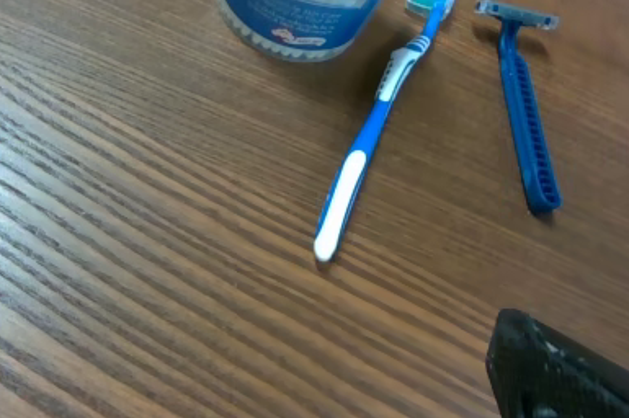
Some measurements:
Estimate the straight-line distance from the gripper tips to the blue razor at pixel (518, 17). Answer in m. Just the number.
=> 0.251
